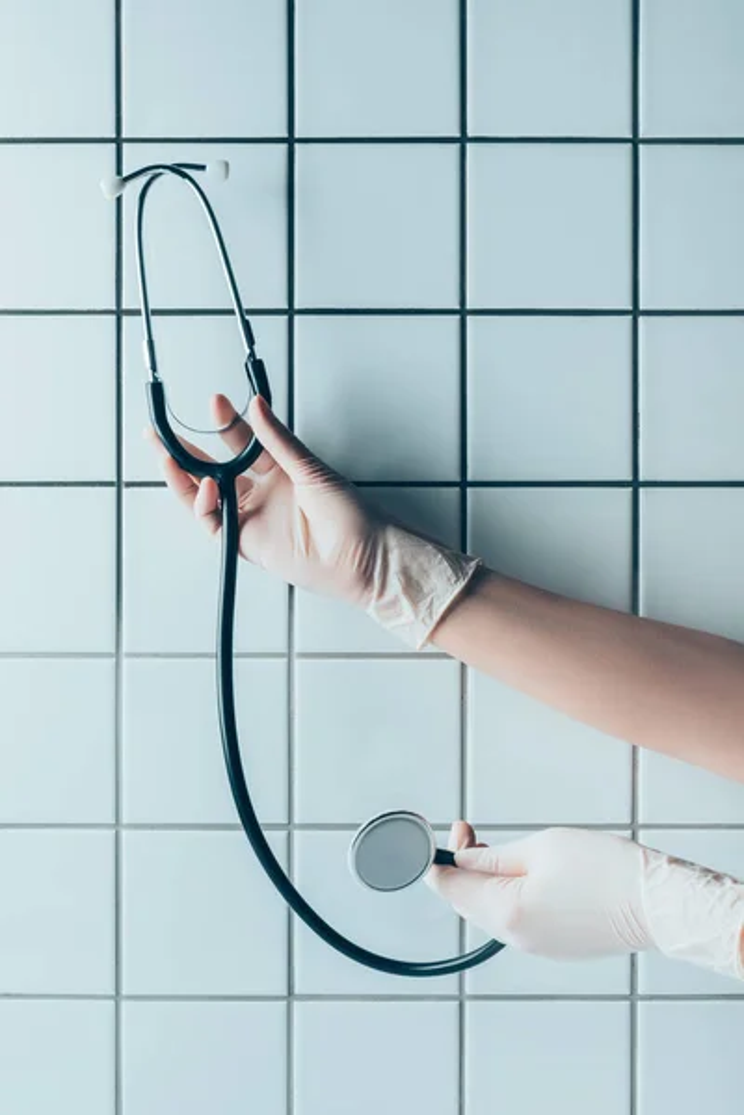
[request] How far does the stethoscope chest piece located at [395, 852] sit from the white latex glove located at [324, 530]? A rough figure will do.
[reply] about 182 mm
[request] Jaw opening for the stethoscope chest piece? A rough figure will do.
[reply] about 44 mm
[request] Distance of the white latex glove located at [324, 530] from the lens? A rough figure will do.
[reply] about 759 mm
